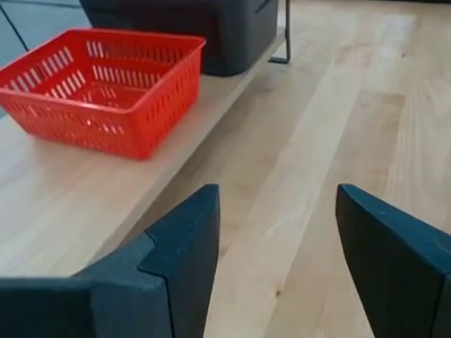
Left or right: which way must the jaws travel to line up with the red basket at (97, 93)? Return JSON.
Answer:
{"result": "left"}
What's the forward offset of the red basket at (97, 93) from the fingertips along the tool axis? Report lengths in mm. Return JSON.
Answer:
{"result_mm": 272}
